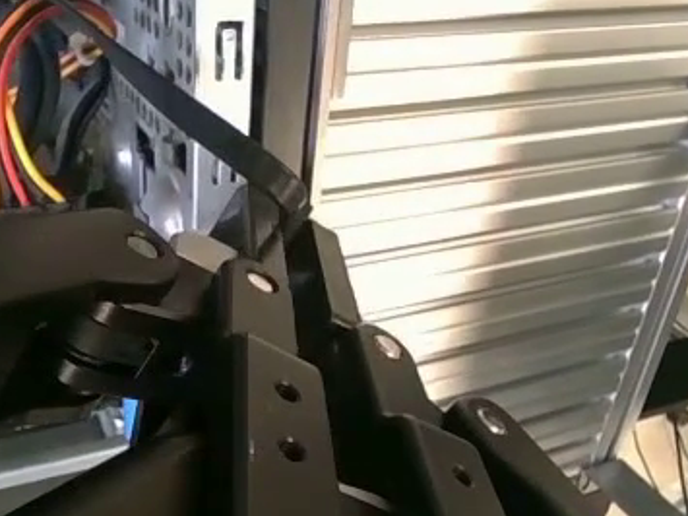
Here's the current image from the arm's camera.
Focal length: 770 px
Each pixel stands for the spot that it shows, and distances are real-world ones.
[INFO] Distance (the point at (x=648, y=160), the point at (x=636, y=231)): 5 centimetres.
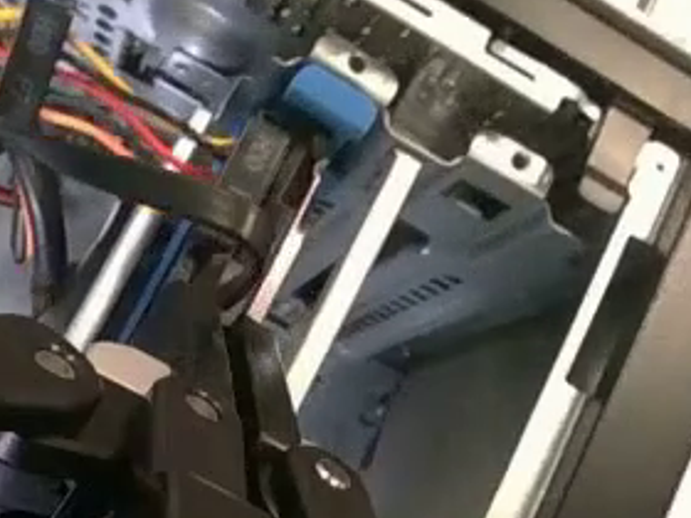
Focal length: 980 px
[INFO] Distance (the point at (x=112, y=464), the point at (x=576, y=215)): 12 centimetres.
